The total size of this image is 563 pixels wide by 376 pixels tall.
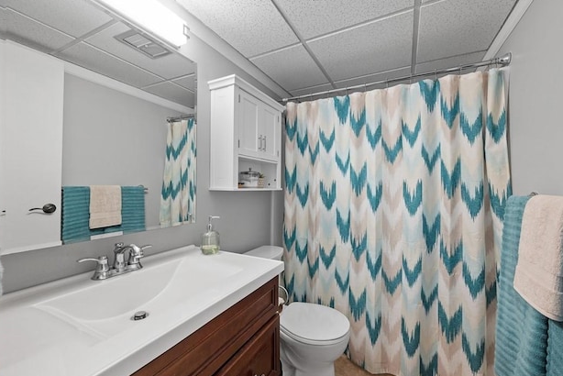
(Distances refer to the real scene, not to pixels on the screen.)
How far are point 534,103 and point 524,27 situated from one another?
0.40 meters

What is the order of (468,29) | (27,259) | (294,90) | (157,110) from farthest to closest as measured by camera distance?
1. (294,90)
2. (468,29)
3. (157,110)
4. (27,259)

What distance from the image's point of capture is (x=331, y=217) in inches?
75.2

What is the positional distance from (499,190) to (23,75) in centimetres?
223

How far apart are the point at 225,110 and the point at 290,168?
0.79m

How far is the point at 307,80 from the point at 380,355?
2.23 meters

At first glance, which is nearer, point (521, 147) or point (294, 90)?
point (521, 147)

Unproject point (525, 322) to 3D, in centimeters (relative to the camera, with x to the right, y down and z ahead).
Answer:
(90, 49, 88)

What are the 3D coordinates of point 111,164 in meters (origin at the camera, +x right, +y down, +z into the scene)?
(-0.70, -0.10, 1.02)

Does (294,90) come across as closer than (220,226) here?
No

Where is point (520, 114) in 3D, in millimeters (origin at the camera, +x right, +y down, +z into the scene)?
(1260, -389, 1262)

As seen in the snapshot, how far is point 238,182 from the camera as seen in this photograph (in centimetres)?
168

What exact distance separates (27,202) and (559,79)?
1975 millimetres

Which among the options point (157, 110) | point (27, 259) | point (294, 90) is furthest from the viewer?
point (294, 90)

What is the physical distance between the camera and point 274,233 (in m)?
2.24

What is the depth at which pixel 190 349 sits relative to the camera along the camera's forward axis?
70 centimetres

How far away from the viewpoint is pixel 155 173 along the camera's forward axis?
1185mm

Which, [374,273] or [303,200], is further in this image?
[303,200]

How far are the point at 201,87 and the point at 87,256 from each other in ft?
3.42

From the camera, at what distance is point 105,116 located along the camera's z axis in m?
1.00

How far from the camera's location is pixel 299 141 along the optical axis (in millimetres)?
2045

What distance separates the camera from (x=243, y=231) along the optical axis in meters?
1.85

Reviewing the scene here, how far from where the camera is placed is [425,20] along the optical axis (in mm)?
1378
